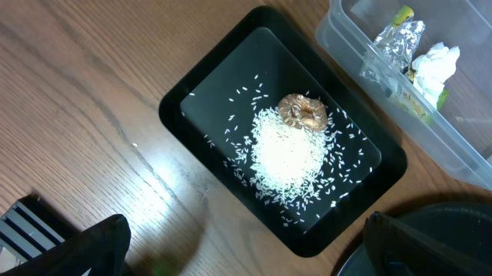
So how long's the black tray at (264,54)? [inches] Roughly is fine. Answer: around 11 inches
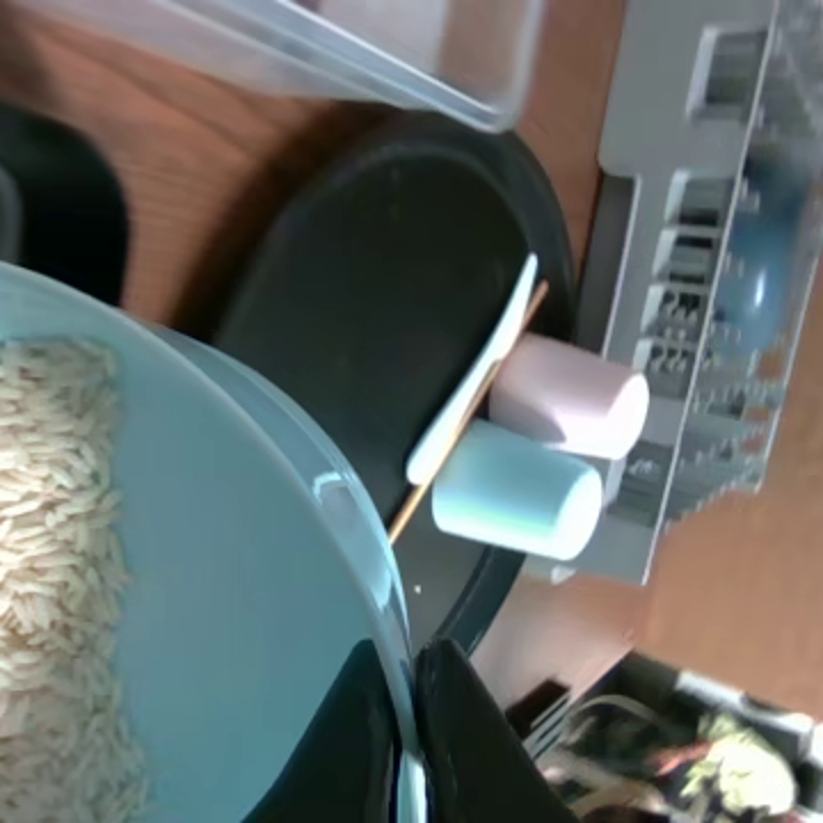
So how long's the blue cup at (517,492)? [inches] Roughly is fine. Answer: around 4 inches
